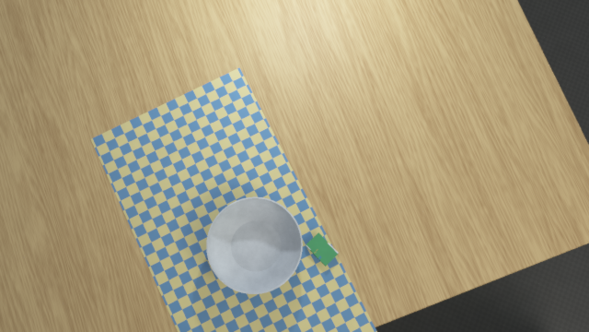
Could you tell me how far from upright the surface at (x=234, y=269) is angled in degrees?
approximately 60 deg
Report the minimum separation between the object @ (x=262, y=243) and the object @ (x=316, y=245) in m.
approximately 0.02 meters
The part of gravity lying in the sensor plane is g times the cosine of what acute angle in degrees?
approximately 79 deg
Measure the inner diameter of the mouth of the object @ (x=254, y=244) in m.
approximately 0.17 meters
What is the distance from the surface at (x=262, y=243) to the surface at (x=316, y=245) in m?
approximately 0.10 meters
